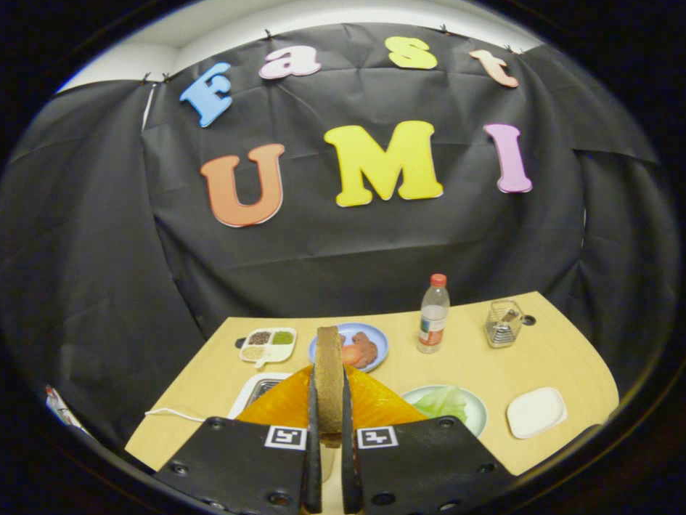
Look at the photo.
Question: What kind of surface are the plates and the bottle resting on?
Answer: They are resting on a light wood-coloured tabletop.

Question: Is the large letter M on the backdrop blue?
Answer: No, it's yellow.

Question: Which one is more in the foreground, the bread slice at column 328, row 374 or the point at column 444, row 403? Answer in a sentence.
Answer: The bread slice is in front.

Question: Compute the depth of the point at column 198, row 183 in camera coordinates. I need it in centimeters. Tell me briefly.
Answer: 71.3 cm.

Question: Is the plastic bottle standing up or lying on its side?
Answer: The bottle is standing upright.

